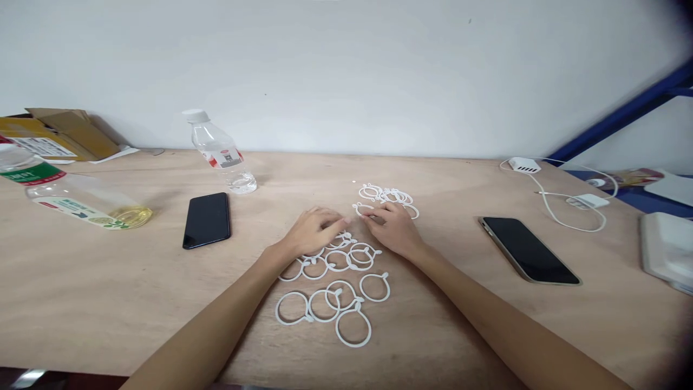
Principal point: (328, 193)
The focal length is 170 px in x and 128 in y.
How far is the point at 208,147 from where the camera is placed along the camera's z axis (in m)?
0.29

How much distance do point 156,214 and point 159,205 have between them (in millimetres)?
32

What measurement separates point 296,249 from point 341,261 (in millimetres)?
89

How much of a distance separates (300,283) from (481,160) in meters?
0.71

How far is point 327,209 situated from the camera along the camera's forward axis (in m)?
0.32

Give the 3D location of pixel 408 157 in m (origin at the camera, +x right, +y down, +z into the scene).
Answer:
(0.273, -0.161, 0.570)

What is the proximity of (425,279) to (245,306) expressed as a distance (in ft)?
0.84

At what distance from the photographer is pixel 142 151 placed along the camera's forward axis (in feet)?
1.92

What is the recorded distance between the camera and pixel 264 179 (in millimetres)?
461

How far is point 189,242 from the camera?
1.585 ft

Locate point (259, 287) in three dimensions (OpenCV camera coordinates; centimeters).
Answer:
(-8.6, 15.5, 20.9)

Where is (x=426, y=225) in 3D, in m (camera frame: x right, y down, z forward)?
(0.202, 0.086, 0.341)

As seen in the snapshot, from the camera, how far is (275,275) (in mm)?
229

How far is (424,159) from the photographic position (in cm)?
56.0

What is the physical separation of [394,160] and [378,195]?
24.0 centimetres

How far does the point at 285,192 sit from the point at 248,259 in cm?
20.4

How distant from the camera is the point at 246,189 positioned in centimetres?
42.3

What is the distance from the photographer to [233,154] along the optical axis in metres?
0.32
